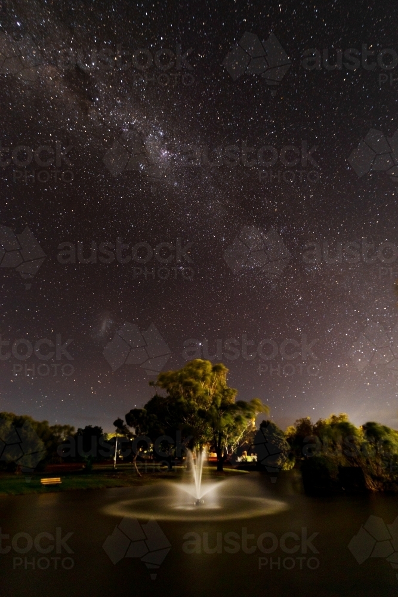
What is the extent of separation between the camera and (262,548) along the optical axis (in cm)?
866

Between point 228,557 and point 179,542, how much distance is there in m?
1.66

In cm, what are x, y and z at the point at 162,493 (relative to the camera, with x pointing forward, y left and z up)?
(1991, 188, -991)

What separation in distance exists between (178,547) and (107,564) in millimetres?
1847

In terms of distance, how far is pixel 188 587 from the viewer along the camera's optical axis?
254 inches

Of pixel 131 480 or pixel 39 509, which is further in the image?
pixel 131 480

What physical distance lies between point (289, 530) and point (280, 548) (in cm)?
216

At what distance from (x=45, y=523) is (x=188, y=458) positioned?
32682mm

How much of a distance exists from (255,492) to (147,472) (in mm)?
14331

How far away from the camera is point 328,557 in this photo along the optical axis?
812 centimetres

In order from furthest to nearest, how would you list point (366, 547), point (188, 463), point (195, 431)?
point (188, 463)
point (195, 431)
point (366, 547)

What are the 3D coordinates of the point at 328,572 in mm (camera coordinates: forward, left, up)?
(7199, -2382, -5033)

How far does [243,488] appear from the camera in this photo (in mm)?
23328

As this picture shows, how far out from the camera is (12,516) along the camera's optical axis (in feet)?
40.9

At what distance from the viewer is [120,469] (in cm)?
3522

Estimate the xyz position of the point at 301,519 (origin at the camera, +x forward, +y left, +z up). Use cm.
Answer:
(1238, -325, -697)

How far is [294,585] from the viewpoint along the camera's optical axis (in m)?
6.59

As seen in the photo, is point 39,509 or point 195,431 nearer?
point 39,509

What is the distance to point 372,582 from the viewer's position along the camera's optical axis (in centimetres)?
671

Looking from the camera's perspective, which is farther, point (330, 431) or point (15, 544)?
point (330, 431)

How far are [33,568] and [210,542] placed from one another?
387 centimetres

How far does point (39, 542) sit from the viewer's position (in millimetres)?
9125

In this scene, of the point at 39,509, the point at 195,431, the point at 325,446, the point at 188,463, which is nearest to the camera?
the point at 39,509
